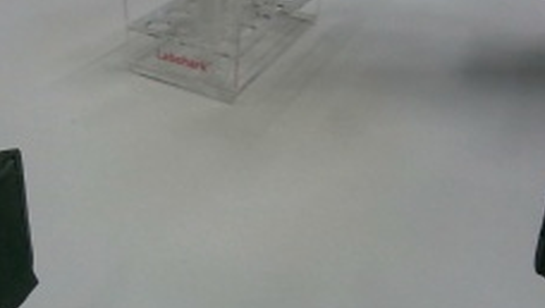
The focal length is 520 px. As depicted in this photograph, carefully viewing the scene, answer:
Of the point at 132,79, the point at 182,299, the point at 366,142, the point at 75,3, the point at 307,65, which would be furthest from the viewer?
the point at 75,3

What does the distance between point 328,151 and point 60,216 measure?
145 millimetres

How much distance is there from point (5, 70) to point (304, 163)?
207mm

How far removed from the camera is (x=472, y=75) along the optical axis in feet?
1.269

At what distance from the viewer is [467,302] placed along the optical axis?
0.218 m

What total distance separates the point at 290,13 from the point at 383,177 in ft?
0.690

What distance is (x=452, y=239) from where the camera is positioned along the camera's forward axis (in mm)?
247

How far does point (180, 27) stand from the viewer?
31.3 cm

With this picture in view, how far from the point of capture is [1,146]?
0.265 m

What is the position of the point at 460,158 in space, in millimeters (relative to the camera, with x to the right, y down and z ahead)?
(105, 3, 300)

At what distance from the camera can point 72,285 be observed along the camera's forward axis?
201 millimetres

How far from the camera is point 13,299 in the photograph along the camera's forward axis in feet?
0.260

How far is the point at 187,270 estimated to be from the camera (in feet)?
0.701

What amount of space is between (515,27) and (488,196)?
26.0 centimetres

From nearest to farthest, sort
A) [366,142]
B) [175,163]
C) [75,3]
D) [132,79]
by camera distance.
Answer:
[175,163], [366,142], [132,79], [75,3]

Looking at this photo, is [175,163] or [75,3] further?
[75,3]

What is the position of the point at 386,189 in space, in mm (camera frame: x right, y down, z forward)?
(57, 18, 270)

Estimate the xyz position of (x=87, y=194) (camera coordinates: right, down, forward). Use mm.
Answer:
(-89, 19, 244)

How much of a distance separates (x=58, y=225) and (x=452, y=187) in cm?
19.7

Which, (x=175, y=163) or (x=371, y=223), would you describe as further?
(x=175, y=163)

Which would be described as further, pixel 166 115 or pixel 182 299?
pixel 166 115

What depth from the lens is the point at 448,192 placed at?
275 millimetres

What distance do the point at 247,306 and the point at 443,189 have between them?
0.129m
